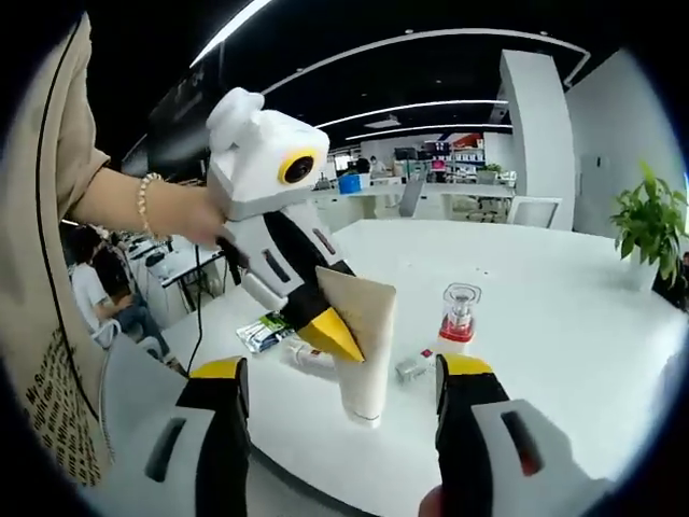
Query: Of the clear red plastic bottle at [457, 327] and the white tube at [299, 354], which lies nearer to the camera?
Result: the clear red plastic bottle
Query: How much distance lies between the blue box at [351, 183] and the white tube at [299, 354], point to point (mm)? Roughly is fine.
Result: 2748 millimetres
